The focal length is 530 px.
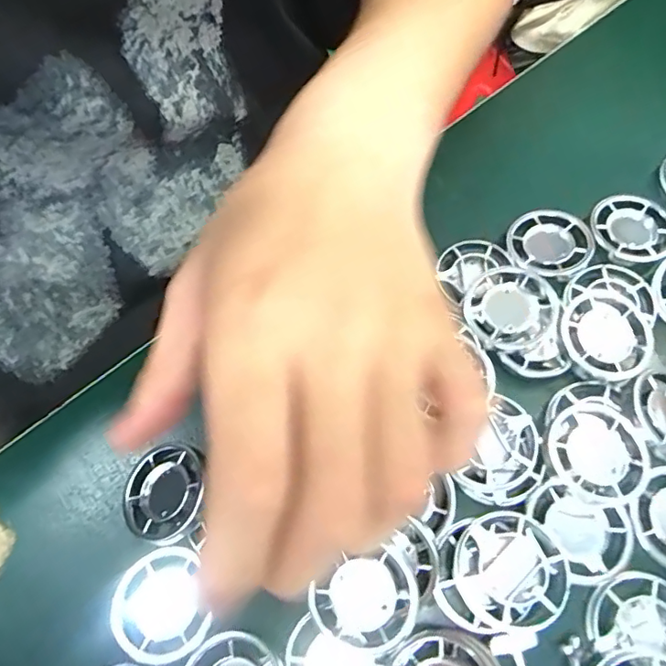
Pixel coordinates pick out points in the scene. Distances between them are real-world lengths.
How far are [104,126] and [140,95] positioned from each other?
0.075ft

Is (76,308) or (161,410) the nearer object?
(161,410)

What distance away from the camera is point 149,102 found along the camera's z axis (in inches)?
9.69

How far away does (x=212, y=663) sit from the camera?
0.191 metres

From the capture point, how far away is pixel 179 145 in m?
0.288

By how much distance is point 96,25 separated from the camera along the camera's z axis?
0.701 ft

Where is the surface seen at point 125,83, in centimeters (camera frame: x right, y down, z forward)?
(-9.2, -11.1, 23.5)

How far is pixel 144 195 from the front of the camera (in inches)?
11.36

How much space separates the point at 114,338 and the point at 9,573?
14.4cm

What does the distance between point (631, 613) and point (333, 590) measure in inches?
4.32

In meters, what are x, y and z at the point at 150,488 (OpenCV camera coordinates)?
(-0.074, 0.063, 0.214)

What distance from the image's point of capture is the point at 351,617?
0.188 meters

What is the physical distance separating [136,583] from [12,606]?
0.055 metres

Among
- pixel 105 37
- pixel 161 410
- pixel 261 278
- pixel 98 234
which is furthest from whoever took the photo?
pixel 98 234

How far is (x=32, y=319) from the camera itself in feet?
0.948

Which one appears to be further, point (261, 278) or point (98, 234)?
point (98, 234)

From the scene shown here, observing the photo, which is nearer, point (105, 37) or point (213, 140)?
point (105, 37)

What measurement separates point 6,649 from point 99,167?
21.8cm

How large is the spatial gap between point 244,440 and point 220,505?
0.016 meters

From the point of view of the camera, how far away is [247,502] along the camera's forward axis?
0.122 m

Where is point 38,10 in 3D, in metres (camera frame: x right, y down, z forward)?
(-0.108, -0.118, 0.194)

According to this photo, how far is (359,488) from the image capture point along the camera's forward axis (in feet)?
0.421

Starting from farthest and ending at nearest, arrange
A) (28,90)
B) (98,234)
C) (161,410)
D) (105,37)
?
(98,234) > (105,37) > (28,90) > (161,410)
